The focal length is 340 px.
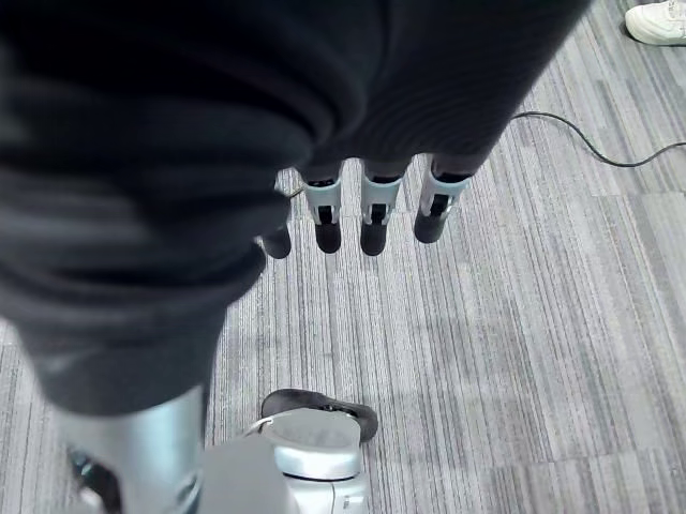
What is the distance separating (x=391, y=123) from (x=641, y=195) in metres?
0.886

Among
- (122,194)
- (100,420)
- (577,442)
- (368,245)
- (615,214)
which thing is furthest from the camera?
(615,214)

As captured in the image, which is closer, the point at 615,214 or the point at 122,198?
the point at 122,198

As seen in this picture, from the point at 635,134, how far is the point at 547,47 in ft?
3.101

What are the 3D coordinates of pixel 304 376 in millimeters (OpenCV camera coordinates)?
(-39, 179, 589)

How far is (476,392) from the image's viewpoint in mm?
583

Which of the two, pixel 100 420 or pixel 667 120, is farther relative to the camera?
pixel 667 120

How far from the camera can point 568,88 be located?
76.7 centimetres

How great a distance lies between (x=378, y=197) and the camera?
169mm

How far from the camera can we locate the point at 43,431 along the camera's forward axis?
56.9 centimetres

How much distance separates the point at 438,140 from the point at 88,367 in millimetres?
92

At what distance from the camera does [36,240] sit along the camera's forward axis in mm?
51

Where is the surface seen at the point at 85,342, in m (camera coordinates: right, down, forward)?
(-0.042, 0.012, 0.059)

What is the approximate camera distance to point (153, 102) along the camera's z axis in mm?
45

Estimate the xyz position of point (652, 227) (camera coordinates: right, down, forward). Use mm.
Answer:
(646, -92, 667)

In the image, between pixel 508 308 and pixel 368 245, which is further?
pixel 508 308

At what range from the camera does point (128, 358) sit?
0.212 feet

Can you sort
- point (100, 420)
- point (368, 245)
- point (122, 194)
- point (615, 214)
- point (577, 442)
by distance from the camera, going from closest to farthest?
point (122, 194) → point (100, 420) → point (368, 245) → point (577, 442) → point (615, 214)

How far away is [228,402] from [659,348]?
2.532ft

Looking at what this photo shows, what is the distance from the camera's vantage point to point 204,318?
0.068 meters

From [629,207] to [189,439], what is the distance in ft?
2.929

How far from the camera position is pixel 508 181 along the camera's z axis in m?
0.699

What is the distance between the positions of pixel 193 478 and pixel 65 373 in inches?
3.96
